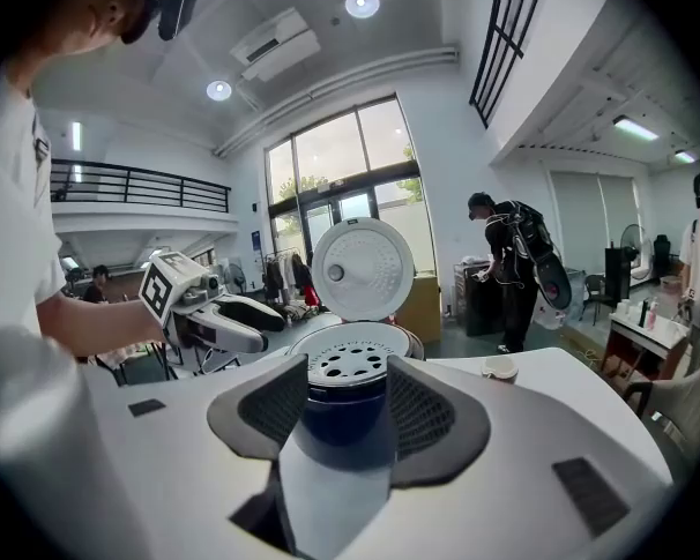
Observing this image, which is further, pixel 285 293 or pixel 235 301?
pixel 285 293

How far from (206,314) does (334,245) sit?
337mm

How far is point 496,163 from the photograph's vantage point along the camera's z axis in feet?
6.276

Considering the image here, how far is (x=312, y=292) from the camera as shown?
11.127 ft

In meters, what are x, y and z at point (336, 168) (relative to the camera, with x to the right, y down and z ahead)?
(-0.270, -2.276, 3.162)

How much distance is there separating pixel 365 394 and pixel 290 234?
13.178 feet

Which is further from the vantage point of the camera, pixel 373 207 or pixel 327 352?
pixel 373 207

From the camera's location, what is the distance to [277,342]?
2.571 meters

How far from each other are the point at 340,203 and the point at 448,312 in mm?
2794

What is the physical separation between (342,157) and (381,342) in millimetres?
3779

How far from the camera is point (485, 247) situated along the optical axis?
226.9cm

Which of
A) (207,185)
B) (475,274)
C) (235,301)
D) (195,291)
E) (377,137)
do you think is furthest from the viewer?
(207,185)

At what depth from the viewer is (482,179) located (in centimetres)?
209.4

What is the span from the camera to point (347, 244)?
44.5 centimetres

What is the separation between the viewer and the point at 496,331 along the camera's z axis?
1.711 metres

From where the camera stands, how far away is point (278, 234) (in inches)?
153.81

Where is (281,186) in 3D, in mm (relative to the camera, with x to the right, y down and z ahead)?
(-1643, -2220, 3686)

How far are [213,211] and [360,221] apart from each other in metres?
4.517

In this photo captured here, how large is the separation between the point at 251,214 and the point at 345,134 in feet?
9.301

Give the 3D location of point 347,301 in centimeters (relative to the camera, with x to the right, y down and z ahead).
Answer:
(-0.8, 5.7, 45.5)

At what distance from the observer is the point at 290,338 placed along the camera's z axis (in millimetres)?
2662

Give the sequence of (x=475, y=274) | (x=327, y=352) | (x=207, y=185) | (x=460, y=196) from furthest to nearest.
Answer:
(x=207, y=185)
(x=460, y=196)
(x=475, y=274)
(x=327, y=352)

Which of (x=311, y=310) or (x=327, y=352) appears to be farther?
(x=311, y=310)
